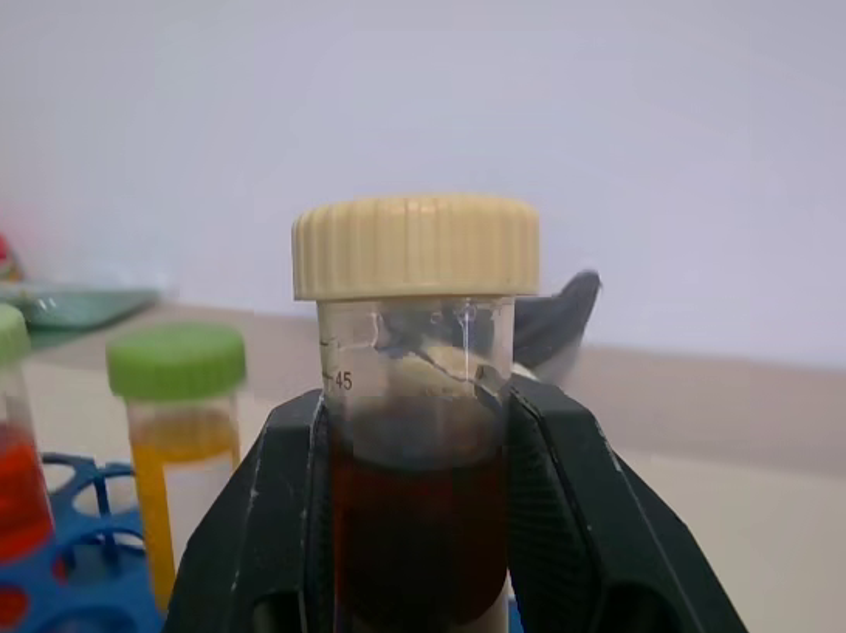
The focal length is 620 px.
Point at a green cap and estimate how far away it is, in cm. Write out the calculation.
Location: (169, 362)
Edge pixels: (109, 365), (243, 359)
Span in pixels = sqrt((243 - 109)^2 + (365 - 359)^2) = 134 px
True span ≈ 3.1 cm
Distance from the camera = focal length * true span / span in pixels = 620 * 3.1 / 134 = 14.3 cm
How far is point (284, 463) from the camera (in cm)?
7.3
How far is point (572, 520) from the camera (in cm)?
6.3
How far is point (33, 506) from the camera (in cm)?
18.4
